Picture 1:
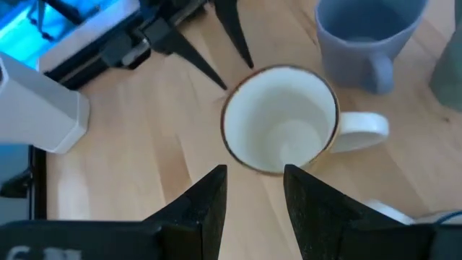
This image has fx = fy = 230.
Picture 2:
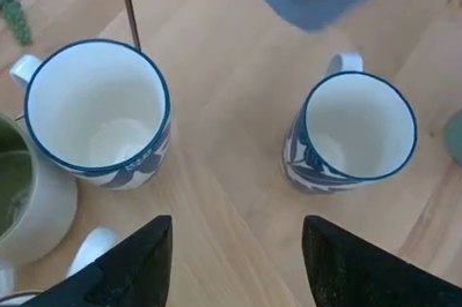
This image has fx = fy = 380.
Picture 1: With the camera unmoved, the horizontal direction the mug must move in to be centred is left.
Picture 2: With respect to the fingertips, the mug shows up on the left side of the frame.
